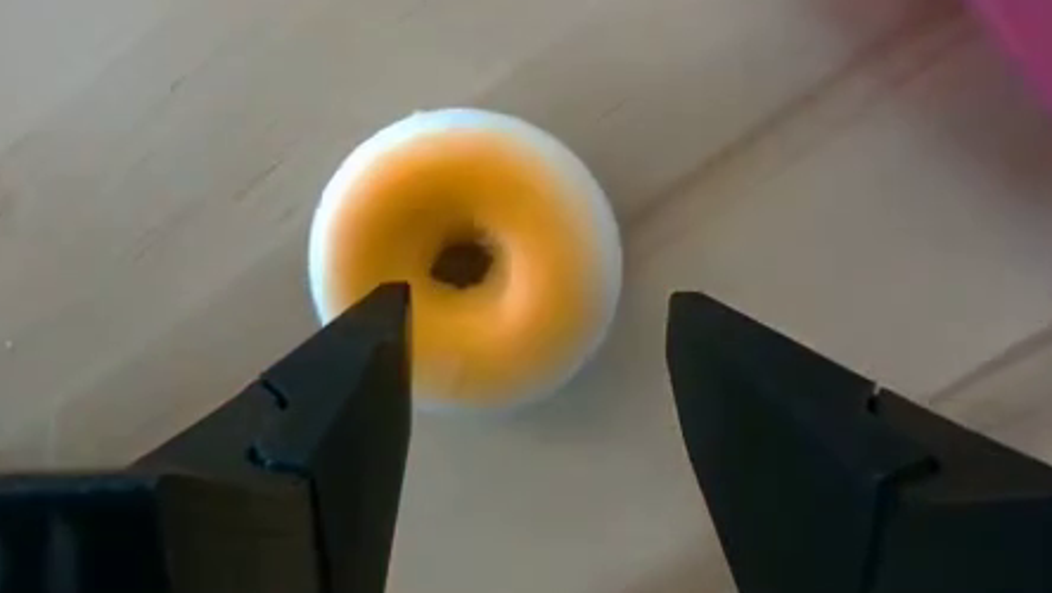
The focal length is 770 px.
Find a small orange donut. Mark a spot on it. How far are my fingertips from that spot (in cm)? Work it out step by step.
Where the fingertips would meet: at (551, 323), depth ~ 11.0 cm
Small orange donut: at (465, 207), depth ~ 12.6 cm
Ahead = object depth - fingertip depth = 12.6 - 11.0 = 1.6 cm
Right of the fingertips ~ -1.3 cm
Down from the fingertips ~ -1.6 cm
Distance = sqrt(ahead**2 + right**2 + down**2) = sqrt(1.6**2 + (-1.3)**2 + (-1.6)**2) = 2.6 cm
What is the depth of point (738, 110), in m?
0.136
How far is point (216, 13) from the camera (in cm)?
14.0
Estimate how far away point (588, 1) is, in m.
0.135
